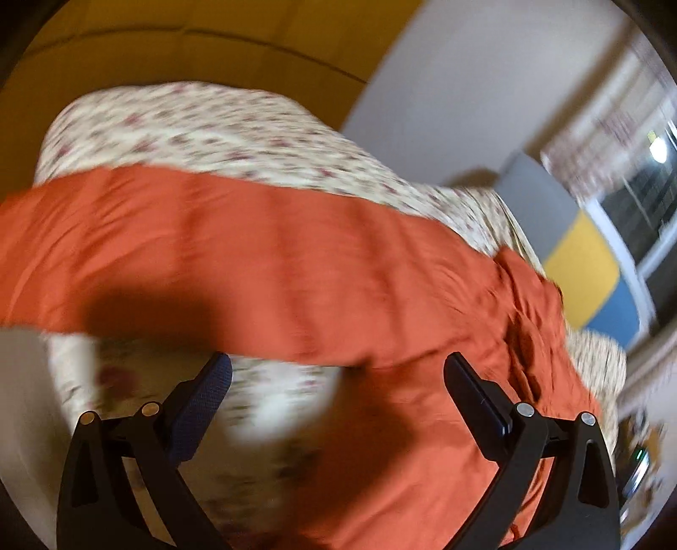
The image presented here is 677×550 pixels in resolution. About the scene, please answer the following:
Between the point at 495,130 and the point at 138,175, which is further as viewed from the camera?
the point at 495,130

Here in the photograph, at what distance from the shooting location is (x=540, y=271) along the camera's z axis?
31.59 inches

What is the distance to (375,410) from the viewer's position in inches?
5.17

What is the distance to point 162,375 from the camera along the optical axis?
104mm

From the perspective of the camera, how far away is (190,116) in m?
0.30

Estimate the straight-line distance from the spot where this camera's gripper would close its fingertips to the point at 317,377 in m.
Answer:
0.03

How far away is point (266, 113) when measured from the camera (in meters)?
0.43

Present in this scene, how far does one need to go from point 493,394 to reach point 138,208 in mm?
211

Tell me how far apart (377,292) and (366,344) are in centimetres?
4.1

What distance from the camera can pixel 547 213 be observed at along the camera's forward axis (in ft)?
2.58

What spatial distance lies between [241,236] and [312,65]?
1.25 meters

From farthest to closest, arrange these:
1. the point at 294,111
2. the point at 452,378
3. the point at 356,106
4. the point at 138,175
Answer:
1. the point at 356,106
2. the point at 294,111
3. the point at 138,175
4. the point at 452,378

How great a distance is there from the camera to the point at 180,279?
0.404 feet

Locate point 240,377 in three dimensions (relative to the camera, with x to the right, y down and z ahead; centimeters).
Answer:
(-5.1, 4.9, 12.4)

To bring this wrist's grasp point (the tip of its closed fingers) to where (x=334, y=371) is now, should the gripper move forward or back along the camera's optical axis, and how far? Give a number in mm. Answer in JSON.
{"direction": "forward", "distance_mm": 24}

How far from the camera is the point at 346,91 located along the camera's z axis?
1.21 metres

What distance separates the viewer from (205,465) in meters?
0.09

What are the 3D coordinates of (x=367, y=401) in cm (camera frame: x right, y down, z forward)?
(1.6, 6.6, 13.6)

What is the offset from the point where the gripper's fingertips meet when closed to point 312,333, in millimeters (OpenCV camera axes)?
(-14, -7, 14)

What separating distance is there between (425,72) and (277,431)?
1664mm

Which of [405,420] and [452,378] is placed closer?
[452,378]

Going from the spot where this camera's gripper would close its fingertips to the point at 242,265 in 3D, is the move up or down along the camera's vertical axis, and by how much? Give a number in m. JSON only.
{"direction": "up", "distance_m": 0.046}

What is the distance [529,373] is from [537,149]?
1.31m

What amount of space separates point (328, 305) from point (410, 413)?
82 millimetres

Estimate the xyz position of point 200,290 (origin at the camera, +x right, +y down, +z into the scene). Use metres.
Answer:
(-0.073, 0.003, 0.126)

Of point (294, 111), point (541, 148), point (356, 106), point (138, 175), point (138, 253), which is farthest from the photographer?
point (356, 106)

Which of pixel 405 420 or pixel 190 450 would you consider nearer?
pixel 190 450
